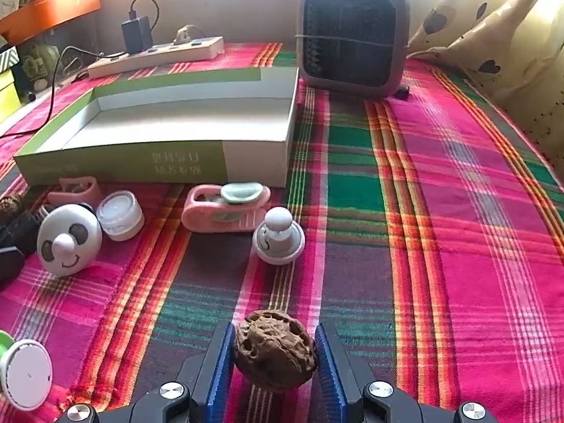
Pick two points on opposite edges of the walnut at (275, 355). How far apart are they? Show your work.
Real size ≈ 3.0 cm
Edge pixels: (275, 310), (275, 392)
Size in pixels = 392 - 310 = 82 px
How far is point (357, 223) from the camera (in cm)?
17.9
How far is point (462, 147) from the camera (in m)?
0.241
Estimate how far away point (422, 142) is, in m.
0.244
